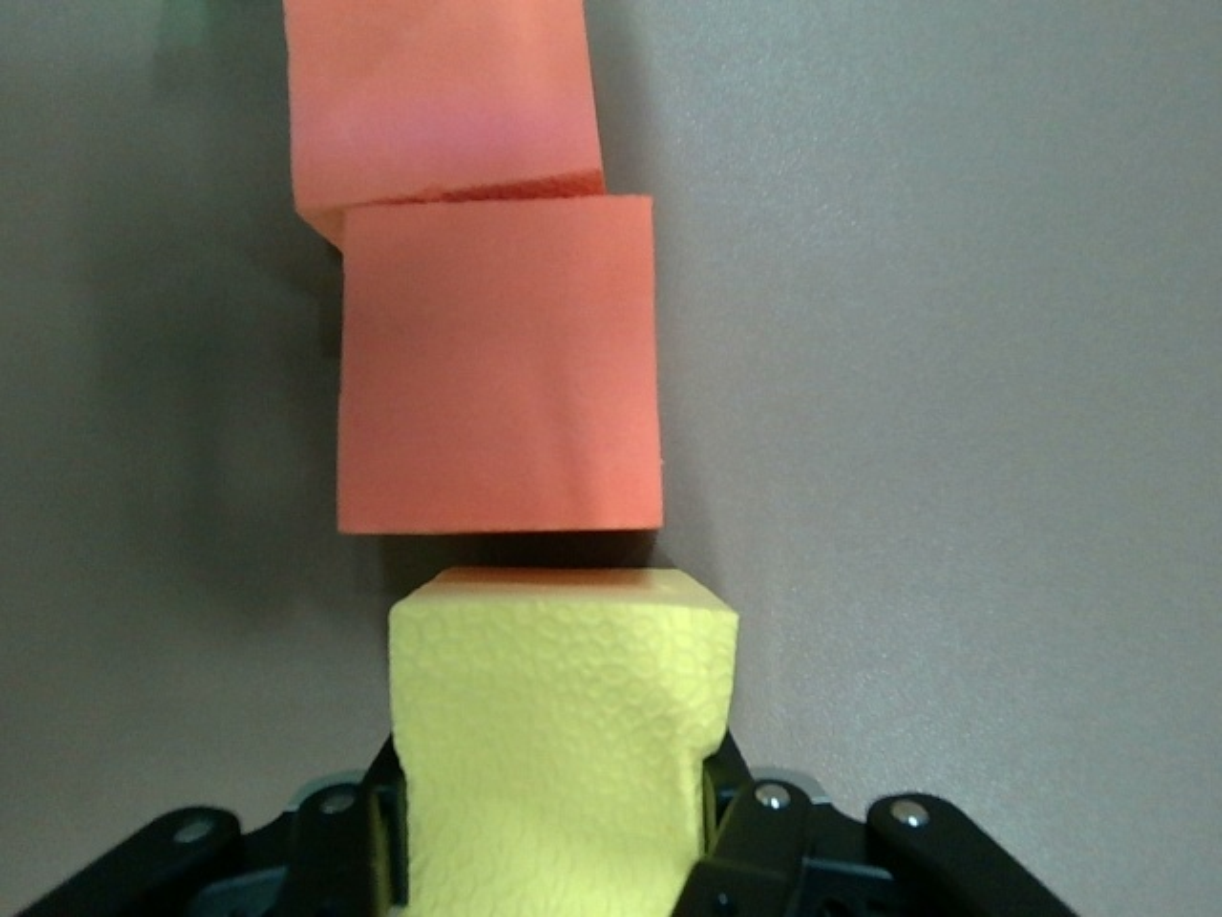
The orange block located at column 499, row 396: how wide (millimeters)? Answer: 57
